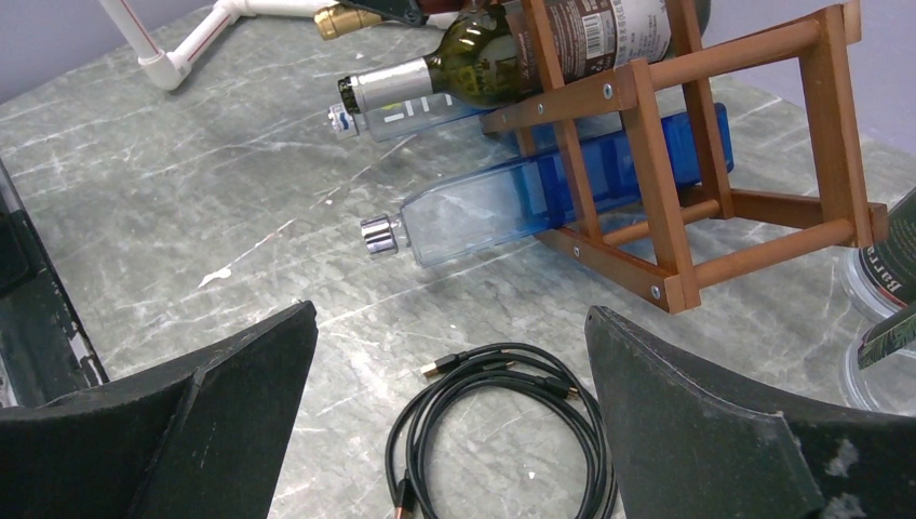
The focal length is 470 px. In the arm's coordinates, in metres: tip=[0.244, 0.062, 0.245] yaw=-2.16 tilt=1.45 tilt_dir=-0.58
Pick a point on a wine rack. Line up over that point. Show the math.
Wine rack: pixel (834, 218)
Where the gripper would land: (486, 459)
Error right in the image: about 0.203 m
Error up in the image: about 0.092 m
Image right, in the arm's axes = (cos(yaw), sin(yaw)) = (cos(-2.16), sin(-2.16)) = (-0.556, -0.831)
Image up, in the arm's axes = (-sin(yaw), cos(yaw)) = (0.831, -0.556)
Move = error right * image right + error up * image up = 0.203 * (-0.556, -0.831) + 0.092 * (0.831, -0.556) = (-0.036, -0.220) m
New position = tip + move = (0.244, 0.062) + (-0.036, -0.220) = (0.208, -0.158) m
Distance to move = sqrt((-0.036)^2 + (-0.220)^2) = 0.223 m
Lined up before the move (within 0.02 m)? 0.223 >= 0.02, so no
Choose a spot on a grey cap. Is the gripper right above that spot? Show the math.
Grey cap: pixel (376, 229)
Where the gripper would land: (486, 459)
Error right in the image: about -0.078 m
Error up in the image: about 0.155 m
Image right, in the arm's axes = (cos(yaw), sin(yaw)) = (cos(-2.16), sin(-2.16)) = (-0.556, -0.831)
Image up, in the arm's axes = (-sin(yaw), cos(yaw)) = (0.831, -0.556)
Move = error right * image right + error up * image up = -0.078 * (-0.556, -0.831) + 0.155 * (0.831, -0.556) = (0.172, -0.021) m
New position = tip + move = (0.244, 0.062) + (0.172, -0.021) = (0.416, 0.041) m
Distance to move = sqrt(0.172^2 + (-0.021)^2) = 0.173 m
Lined up (within 0.02 m)? 0.173 >= 0.02, so no
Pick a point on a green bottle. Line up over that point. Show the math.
Green bottle: pixel (608, 31)
Where the gripper would land: (486, 459)
Error right in the image: about 0.106 m
Error up in the image: about 0.264 m
Image right, in the arm's axes = (cos(yaw), sin(yaw)) = (cos(-2.16), sin(-2.16)) = (-0.556, -0.831)
Image up, in the arm's axes = (-sin(yaw), cos(yaw)) = (0.831, -0.556)
Move = error right * image right + error up * image up = 0.106 * (-0.556, -0.831) + 0.264 * (0.831, -0.556) = (0.160, -0.235) m
New position = tip + move = (0.244, 0.062) + (0.160, -0.235) = (0.404, -0.173) m
Distance to move = sqrt(0.160^2 + (-0.235)^2) = 0.284 m
Lined up before the move (within 0.02 m)? 0.284 >= 0.02, so no
